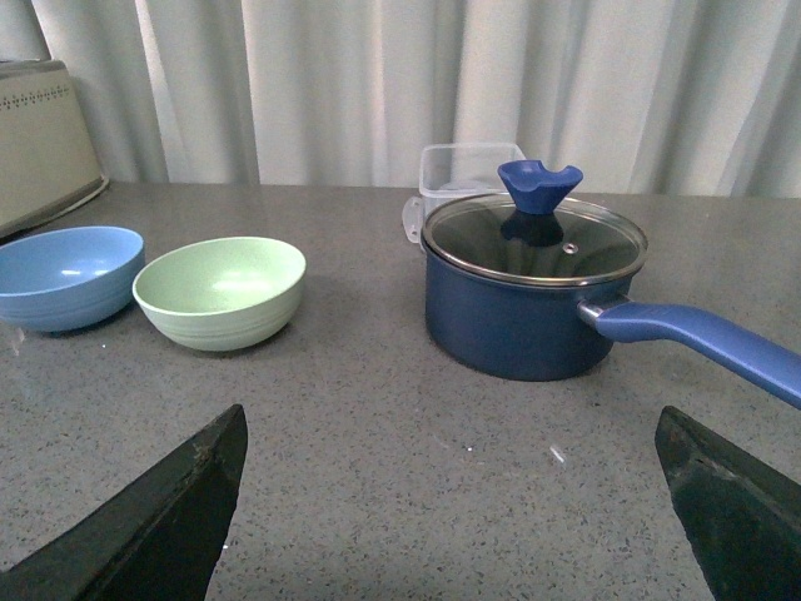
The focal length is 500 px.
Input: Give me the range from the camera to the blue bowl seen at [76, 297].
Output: Roughly 39.3 centimetres
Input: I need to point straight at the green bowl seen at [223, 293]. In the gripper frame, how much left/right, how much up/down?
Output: 17.2 centimetres to the left and 14.9 centimetres down
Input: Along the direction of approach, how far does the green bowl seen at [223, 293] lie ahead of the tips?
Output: Roughly 32.5 centimetres
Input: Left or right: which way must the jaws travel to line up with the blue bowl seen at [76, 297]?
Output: Left
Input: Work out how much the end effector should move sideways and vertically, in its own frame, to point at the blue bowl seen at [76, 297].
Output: 26.6 centimetres to the left and 12.1 centimetres down
